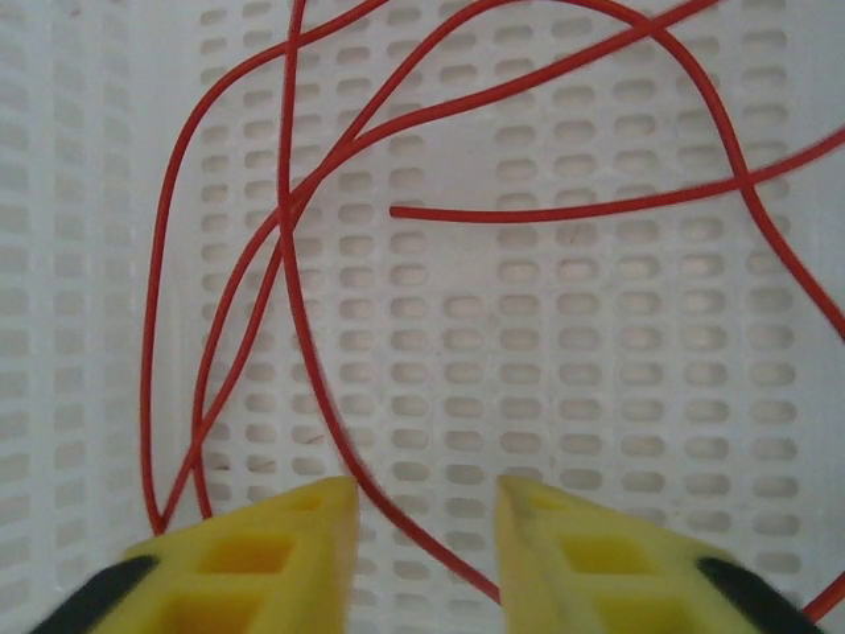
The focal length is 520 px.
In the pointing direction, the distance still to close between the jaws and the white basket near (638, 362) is 5 cm.
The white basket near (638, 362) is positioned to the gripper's right.
